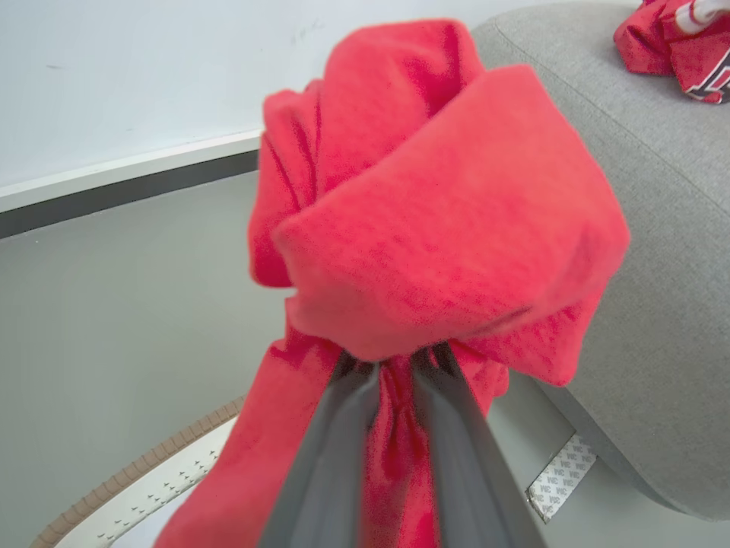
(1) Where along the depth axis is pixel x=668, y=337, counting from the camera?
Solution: approximately 11.1in
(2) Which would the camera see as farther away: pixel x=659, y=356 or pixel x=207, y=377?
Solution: pixel x=207, y=377
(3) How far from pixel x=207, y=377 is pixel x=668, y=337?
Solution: approximately 18.0in
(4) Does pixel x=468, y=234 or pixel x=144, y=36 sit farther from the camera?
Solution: pixel x=144, y=36
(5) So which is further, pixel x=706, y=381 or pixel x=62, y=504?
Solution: pixel x=62, y=504
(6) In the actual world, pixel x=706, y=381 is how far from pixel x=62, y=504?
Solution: approximately 22.5in
